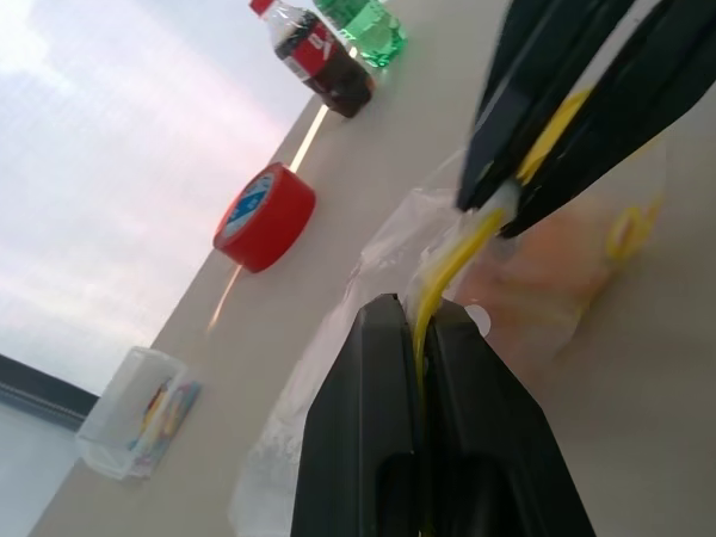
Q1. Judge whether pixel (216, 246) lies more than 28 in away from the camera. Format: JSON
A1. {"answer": false}

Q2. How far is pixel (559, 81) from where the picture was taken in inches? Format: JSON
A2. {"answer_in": 3.1}

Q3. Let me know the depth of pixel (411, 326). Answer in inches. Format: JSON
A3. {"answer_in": 3.1}

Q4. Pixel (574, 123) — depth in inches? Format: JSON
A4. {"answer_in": 3.4}

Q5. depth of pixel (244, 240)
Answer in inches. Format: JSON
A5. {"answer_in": 17.1}

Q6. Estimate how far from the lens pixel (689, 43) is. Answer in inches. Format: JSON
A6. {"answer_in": 3.1}

